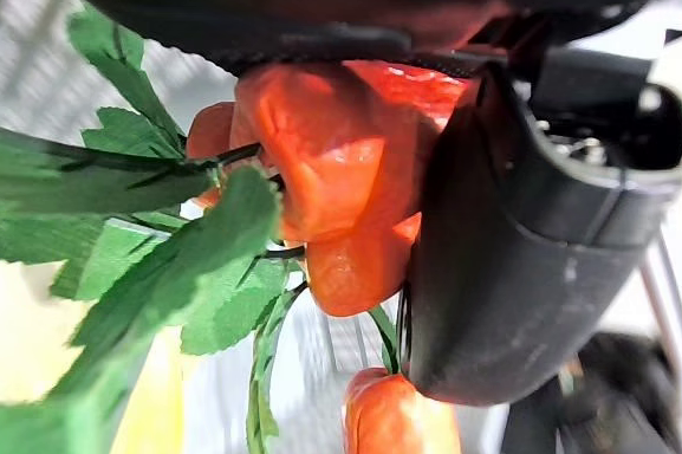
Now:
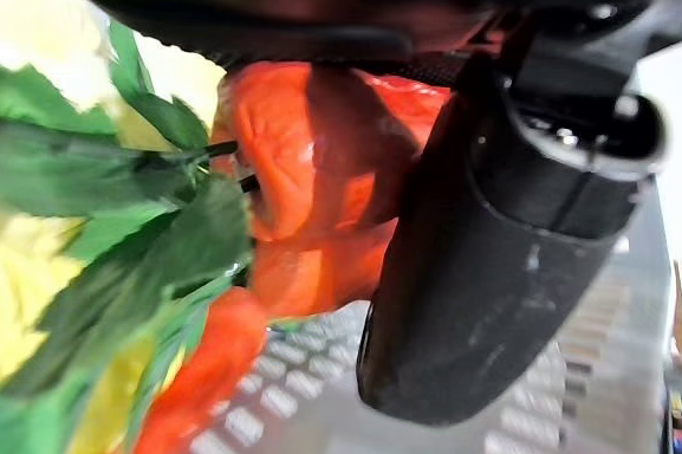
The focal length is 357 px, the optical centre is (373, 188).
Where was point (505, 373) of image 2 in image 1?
on the gripper
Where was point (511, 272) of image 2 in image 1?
on the gripper
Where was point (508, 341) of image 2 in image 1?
on the gripper
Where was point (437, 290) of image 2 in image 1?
on the gripper
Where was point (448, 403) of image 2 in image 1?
on the gripper
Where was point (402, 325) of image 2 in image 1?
on the gripper
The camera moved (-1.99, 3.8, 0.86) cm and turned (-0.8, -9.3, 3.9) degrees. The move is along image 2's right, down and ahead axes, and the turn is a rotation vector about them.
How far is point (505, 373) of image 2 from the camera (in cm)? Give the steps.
Same point in image 1: it moves with the camera, so can't triangulate
Depth ≈ 7.1 cm
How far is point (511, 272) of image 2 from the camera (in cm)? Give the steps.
Same point in image 1: it moves with the camera, so can't triangulate
Depth ≈ 5.7 cm
